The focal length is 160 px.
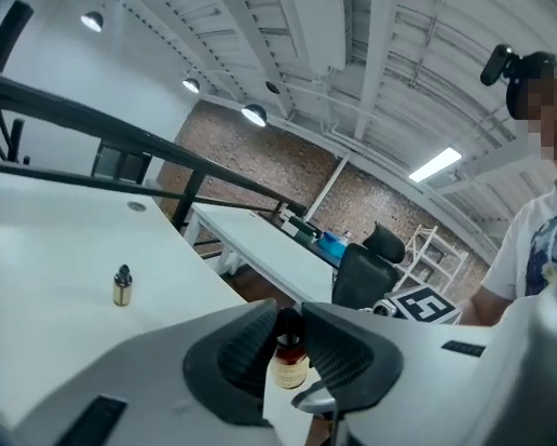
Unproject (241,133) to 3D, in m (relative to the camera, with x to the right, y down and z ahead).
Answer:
(-1.081, -2.555, 4.245)

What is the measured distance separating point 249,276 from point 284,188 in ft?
8.246

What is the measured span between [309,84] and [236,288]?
3505mm

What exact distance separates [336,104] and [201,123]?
4380 mm

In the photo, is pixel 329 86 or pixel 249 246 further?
pixel 329 86

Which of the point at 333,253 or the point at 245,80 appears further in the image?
the point at 245,80

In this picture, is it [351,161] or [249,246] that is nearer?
[249,246]

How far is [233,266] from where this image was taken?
1733 millimetres

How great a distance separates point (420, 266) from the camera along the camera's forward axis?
2904 millimetres

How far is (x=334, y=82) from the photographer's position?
6.708 ft

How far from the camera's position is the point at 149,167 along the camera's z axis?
4643 mm

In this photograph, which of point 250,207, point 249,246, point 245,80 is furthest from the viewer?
point 245,80

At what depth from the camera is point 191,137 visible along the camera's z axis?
4758 millimetres

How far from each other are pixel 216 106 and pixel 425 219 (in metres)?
6.814

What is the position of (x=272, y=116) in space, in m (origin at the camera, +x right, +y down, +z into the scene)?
(-0.171, -2.752, 3.731)

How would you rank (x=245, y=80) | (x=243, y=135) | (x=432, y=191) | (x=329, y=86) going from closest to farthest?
1. (x=329, y=86)
2. (x=432, y=191)
3. (x=245, y=80)
4. (x=243, y=135)

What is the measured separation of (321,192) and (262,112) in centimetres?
204.8

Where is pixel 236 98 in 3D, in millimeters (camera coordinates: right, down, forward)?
(-1267, -3673, 4051)

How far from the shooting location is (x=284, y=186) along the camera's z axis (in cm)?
392.1

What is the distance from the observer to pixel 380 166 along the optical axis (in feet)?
10.349

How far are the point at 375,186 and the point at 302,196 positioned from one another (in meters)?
1.691

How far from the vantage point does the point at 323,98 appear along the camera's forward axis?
2.238 meters

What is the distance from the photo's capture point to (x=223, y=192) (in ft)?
14.517
